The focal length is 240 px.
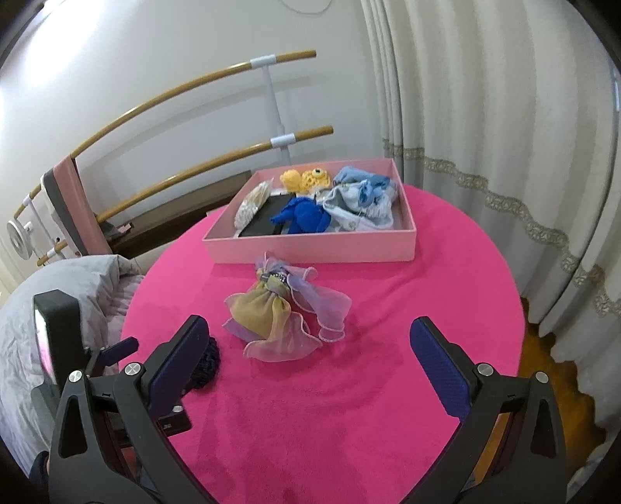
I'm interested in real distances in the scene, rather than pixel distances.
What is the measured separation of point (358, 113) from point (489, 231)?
1224 mm

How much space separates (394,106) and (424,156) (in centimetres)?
36.1

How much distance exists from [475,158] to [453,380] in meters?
1.197

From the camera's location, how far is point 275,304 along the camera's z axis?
0.758ft

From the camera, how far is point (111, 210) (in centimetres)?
109.7

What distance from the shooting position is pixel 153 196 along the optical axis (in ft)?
4.695

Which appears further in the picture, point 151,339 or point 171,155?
point 171,155

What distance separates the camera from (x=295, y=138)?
3.949ft

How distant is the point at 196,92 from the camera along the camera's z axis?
114.8 cm

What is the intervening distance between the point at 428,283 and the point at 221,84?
5.128ft

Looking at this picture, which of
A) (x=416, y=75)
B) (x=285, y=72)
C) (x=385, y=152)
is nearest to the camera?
(x=416, y=75)

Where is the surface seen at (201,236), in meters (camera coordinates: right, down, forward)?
(-0.207, -0.024, 0.437)

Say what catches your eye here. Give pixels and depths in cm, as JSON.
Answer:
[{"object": "organza pouch", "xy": [283, 314], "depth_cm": 22.3}, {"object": "pink box", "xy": [311, 248], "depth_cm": 29.9}]

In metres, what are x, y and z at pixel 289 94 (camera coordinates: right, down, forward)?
(-0.118, -1.019, 1.347)

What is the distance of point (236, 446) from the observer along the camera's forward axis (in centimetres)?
14.9

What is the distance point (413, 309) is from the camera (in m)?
0.228

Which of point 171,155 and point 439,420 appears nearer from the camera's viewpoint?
point 439,420

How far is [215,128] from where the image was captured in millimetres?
1338
